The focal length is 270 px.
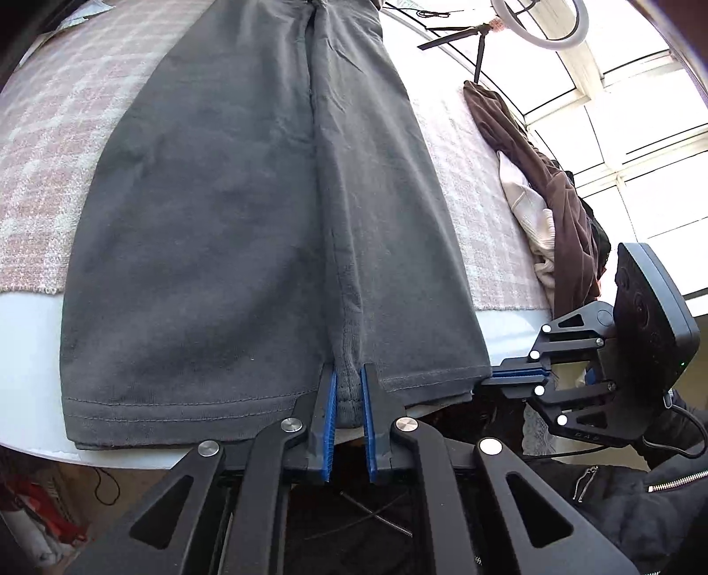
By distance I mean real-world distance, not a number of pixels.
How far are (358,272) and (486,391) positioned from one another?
0.119 metres

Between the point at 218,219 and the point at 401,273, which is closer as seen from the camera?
the point at 218,219

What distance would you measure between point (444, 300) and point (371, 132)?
12.9 centimetres

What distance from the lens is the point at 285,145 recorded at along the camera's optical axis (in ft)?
0.433

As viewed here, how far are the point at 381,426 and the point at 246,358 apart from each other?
6.3 centimetres

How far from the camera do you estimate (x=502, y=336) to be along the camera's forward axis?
0.775 ft

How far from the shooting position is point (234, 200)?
0.371 feet

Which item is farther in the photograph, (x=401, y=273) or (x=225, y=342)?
(x=401, y=273)

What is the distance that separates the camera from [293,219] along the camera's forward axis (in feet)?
0.418

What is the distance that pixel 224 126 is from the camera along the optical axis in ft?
0.376

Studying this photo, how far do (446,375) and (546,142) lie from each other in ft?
4.123

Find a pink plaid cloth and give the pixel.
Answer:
(40, 146)

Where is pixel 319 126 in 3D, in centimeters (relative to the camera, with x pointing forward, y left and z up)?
(14.0, 1.9, 10.3)

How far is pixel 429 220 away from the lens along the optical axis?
175mm

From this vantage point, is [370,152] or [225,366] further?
[370,152]

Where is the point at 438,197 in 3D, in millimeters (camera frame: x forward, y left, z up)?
(198, -70, 80)

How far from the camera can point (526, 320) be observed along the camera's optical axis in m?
0.278

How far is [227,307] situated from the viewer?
104mm

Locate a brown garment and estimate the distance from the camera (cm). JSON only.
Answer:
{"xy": [539, 176], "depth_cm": 32.3}
